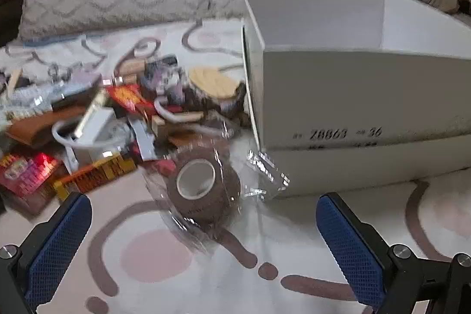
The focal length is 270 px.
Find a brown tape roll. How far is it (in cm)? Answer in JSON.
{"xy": [203, 188], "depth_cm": 16.4}
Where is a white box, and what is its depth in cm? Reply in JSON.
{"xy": [357, 65], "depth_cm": 12.9}
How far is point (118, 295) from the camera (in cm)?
12.9
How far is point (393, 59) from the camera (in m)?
0.122
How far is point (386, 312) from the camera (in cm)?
4.0
